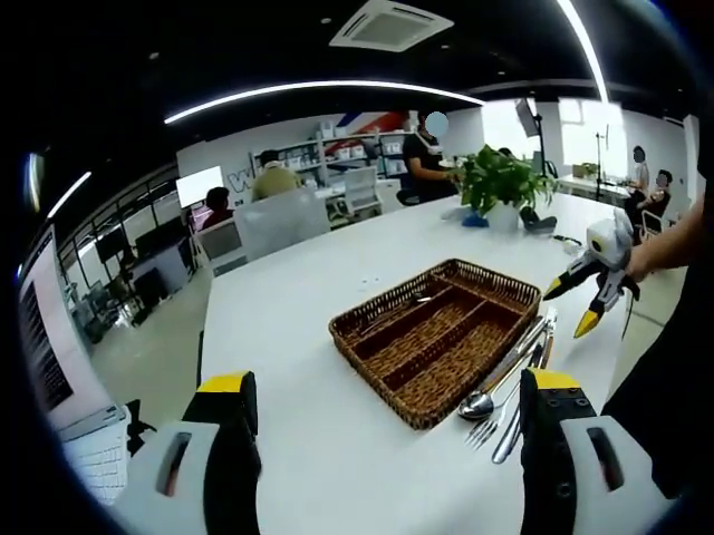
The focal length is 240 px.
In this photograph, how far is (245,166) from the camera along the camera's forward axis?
3819 millimetres

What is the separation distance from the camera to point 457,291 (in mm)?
463

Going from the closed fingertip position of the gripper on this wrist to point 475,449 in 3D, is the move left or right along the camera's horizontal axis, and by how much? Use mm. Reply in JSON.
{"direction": "right", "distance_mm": 121}

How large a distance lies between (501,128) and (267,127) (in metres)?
5.089

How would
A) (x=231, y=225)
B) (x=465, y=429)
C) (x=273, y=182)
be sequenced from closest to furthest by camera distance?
(x=465, y=429) < (x=231, y=225) < (x=273, y=182)

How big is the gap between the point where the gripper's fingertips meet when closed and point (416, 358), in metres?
0.226

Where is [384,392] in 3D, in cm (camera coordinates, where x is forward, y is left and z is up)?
(28.8, -0.7, -15.8)

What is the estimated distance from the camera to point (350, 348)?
0.361 m

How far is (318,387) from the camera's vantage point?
1.117 feet

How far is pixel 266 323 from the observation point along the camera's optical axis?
0.514 metres

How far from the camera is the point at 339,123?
14.088ft

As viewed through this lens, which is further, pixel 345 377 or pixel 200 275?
pixel 200 275

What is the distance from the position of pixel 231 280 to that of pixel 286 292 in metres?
0.349

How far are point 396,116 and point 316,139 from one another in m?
2.058

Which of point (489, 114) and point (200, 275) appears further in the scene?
point (489, 114)

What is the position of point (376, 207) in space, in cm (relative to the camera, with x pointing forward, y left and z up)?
(299.9, 3.8, 87.5)

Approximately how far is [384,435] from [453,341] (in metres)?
0.191

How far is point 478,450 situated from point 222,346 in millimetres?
544

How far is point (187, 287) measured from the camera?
288.6 centimetres

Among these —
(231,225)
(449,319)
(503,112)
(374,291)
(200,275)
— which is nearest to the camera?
(449,319)

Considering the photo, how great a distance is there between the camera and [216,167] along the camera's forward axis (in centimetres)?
221.8

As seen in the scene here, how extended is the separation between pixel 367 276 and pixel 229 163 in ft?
15.482

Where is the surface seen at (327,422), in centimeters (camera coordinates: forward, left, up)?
(27.9, 7.3, -20.9)

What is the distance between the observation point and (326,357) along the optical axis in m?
0.403

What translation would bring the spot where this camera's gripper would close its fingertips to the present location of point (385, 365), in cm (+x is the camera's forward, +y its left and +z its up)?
(24.2, -1.2, -9.7)

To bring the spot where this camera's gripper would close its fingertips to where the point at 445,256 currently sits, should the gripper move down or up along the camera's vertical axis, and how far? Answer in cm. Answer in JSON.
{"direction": "up", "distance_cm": 10.5}
